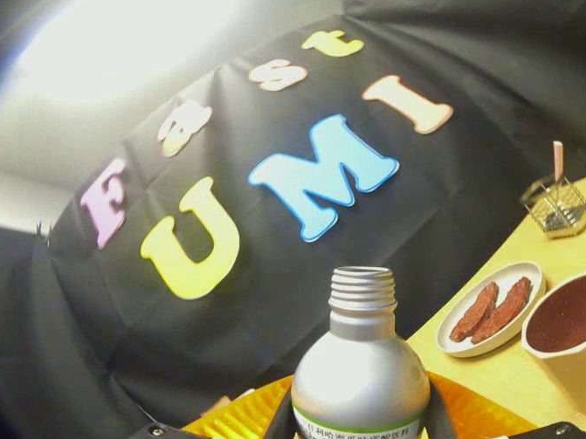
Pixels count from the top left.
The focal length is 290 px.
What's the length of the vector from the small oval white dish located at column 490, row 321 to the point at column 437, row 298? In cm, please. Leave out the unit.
26.5

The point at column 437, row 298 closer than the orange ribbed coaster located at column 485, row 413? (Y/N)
N

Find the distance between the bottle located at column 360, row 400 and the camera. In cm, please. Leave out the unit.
8.0

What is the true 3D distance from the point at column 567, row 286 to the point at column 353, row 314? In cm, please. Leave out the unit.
16.8

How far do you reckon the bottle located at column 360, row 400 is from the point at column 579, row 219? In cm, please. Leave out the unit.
48.8

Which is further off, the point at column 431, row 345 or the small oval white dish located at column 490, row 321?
point at column 431, row 345

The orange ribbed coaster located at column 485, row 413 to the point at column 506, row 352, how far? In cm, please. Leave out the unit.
26.8

